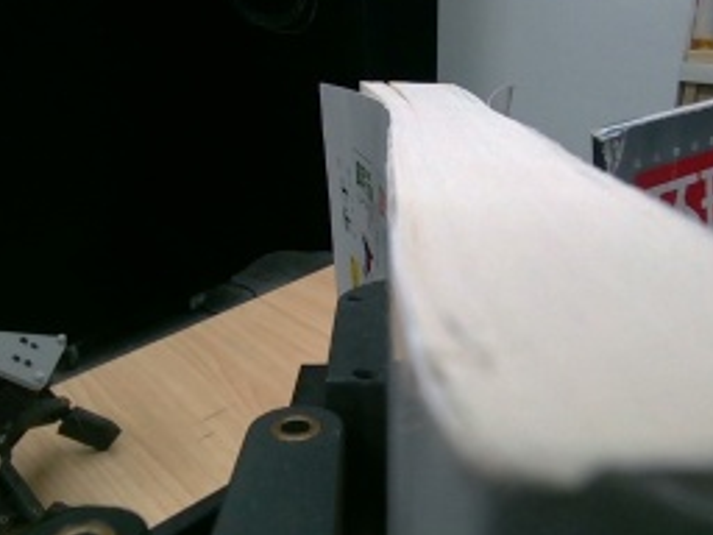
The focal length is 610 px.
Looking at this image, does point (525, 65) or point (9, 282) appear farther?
point (525, 65)

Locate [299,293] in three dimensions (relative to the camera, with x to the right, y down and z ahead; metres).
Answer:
(-0.064, 0.031, 0.695)

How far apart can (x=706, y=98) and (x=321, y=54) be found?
3.154 ft

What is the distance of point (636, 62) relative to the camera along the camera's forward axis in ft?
4.545

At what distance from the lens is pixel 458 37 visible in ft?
5.652

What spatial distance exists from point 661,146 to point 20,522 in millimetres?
398

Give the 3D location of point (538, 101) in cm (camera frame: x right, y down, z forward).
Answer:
(48.8, -44.0, 160.3)

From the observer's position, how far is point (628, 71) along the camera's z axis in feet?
4.610

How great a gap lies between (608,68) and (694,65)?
0.199m

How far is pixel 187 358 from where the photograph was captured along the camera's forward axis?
1.937 feet

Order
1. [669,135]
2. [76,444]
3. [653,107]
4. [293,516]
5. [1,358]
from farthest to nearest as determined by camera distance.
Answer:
[653,107] → [76,444] → [1,358] → [669,135] → [293,516]

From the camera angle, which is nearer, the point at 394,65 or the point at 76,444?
the point at 76,444

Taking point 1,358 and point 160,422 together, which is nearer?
point 1,358

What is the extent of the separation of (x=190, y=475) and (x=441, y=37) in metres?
1.596

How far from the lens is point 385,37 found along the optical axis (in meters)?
1.572

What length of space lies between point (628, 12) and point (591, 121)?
25.9 centimetres

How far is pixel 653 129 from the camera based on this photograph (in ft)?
0.609

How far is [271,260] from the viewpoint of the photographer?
201.0 centimetres

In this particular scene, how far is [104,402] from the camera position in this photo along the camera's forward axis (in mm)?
533

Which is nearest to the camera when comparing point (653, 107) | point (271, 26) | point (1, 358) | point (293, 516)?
point (293, 516)

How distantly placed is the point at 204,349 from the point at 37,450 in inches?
6.58

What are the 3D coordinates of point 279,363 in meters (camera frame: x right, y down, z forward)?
(-0.071, 0.090, 0.568)

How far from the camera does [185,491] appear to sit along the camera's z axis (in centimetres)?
42.9
